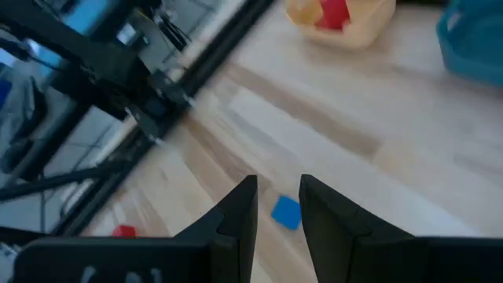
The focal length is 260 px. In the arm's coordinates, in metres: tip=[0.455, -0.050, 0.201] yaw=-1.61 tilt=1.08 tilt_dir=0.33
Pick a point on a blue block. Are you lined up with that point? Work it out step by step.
Blue block: at (285, 215)
Where the gripper would land if lowered vertically: (381, 260)
Offset right in the picture: about -0.092 m
Offset up in the picture: about 0.058 m
Picture right, in the arm's axes = (cos(yaw), sin(yaw)) = (cos(-1.61), sin(-1.61)) = (-0.039, -0.999)
Picture up, in the arm's axes = (-sin(yaw), cos(yaw)) = (0.999, -0.039)
Move = offset right * picture right + offset up * picture up = -0.092 * (-0.039, -0.999) + 0.058 * (0.999, -0.039) = (0.062, 0.090) m
New position = tip + move = (0.455, -0.050) + (0.062, 0.090) = (0.517, 0.040) m
Distance to move = sqrt(0.062^2 + 0.090^2) = 0.109 m
Lined up (within 0.02 m)? 0.109 >= 0.02, so no
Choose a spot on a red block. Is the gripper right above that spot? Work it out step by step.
Red block: at (126, 229)
Where the gripper would land if lowered vertically: (381, 260)
Offset right in the picture: about -0.394 m
Offset up in the picture: about 0.082 m
Picture right, in the arm's axes = (cos(yaw), sin(yaw)) = (cos(-1.61), sin(-1.61)) = (-0.039, -0.999)
Picture up, in the arm's axes = (-sin(yaw), cos(yaw)) = (0.999, -0.039)
Move = offset right * picture right + offset up * picture up = -0.394 * (-0.039, -0.999) + 0.082 * (0.999, -0.039) = (0.097, 0.390) m
New position = tip + move = (0.455, -0.050) + (0.097, 0.390) = (0.552, 0.340) m
Distance to move = sqrt(0.097^2 + 0.390^2) = 0.402 m
Lined up (within 0.02 m)? 0.402 >= 0.02, so no
